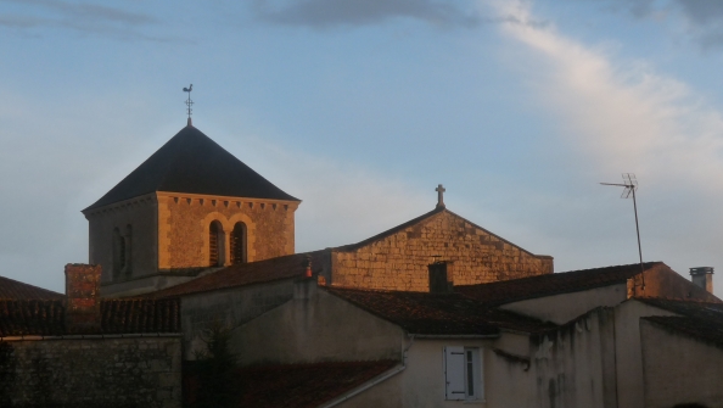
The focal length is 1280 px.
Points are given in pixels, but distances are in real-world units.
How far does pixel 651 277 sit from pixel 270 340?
864 centimetres

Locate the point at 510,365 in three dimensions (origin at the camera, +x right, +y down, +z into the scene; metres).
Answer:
(2.84, 3.08, 24.25)

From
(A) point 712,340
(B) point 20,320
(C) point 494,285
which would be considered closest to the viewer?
(A) point 712,340

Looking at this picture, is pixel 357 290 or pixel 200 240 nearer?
pixel 357 290

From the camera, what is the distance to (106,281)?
46941 millimetres

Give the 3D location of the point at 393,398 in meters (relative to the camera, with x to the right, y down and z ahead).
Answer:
(0.58, 3.52, 23.04)

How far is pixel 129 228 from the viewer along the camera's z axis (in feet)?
151

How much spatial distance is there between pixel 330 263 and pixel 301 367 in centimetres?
720

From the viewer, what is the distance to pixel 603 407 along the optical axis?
2474cm

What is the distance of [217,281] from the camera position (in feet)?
121

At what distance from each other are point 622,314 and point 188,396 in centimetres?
923

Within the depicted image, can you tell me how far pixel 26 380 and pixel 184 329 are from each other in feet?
36.2

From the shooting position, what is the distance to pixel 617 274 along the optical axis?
93.1ft

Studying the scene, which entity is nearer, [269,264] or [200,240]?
[269,264]

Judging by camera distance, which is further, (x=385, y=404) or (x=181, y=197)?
(x=181, y=197)

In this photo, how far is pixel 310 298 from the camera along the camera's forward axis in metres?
26.7

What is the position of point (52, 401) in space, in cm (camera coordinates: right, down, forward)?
(-619, 396, 2557)

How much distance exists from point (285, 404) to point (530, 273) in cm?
1497

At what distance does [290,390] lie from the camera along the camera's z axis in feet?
80.2

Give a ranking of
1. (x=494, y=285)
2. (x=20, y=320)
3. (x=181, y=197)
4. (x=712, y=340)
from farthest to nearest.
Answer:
(x=181, y=197), (x=494, y=285), (x=20, y=320), (x=712, y=340)

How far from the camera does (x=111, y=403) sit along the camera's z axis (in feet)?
85.3

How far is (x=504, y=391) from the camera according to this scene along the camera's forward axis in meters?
24.2

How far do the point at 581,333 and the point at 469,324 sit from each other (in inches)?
85.8
